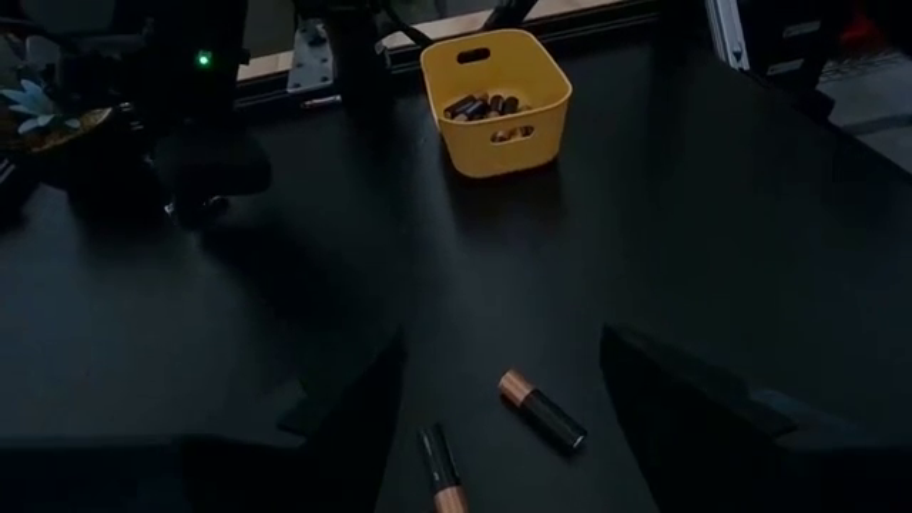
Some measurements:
The remaining forward travel before the fingers are even with the yellow bin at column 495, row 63 is 384mm.
The gripper's vertical error to the yellow bin, expressed in its own frame, is 82mm up.
